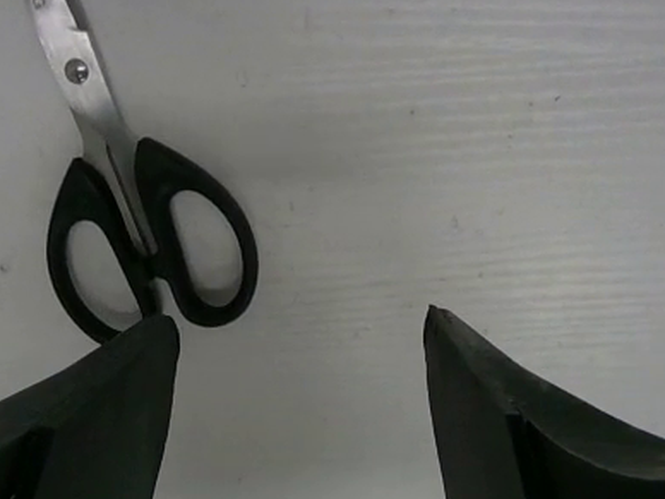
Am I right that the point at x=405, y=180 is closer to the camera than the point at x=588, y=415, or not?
no
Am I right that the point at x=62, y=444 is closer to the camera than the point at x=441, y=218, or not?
yes
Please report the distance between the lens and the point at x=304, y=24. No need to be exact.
~190 millimetres
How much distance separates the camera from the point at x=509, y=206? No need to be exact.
~208 millimetres
